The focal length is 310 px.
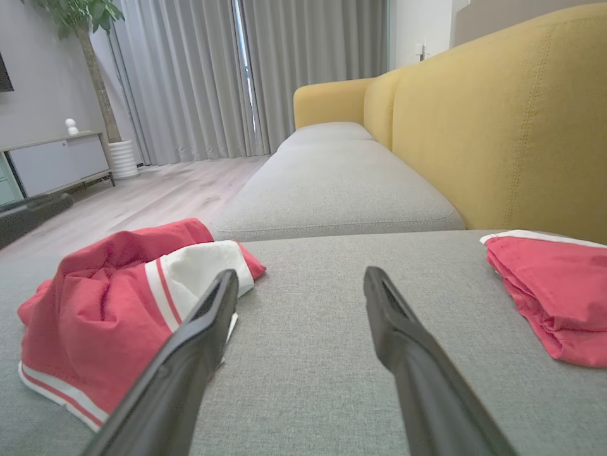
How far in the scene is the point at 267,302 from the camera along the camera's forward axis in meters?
0.30

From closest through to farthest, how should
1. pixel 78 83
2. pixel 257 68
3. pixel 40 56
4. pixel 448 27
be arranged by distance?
pixel 448 27 < pixel 40 56 < pixel 78 83 < pixel 257 68

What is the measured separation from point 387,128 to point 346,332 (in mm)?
1528

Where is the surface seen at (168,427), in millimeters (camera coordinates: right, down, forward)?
(-27, 39, 57)

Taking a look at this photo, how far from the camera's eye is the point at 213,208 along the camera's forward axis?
1950 mm

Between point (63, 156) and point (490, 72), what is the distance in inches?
109.26

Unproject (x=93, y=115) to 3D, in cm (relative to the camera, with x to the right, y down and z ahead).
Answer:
(-208.5, -111.3, 307.7)

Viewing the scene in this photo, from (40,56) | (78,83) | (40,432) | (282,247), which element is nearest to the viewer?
(40,432)

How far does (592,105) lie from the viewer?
473 millimetres

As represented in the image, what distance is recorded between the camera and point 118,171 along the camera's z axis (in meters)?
3.05

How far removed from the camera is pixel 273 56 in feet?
11.12

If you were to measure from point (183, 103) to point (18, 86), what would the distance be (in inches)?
61.26

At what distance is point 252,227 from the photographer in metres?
0.64

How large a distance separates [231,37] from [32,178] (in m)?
2.36

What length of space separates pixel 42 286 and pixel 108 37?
415.5 centimetres

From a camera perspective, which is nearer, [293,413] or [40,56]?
[293,413]

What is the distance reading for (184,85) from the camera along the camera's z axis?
11.622 feet

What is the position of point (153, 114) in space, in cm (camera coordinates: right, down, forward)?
(-174.9, -131.6, 367.7)

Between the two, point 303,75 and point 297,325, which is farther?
point 303,75

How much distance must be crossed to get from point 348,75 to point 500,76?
3144 millimetres

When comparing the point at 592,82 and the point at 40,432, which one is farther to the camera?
the point at 592,82

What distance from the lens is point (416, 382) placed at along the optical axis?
66 millimetres

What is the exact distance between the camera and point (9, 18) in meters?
2.28
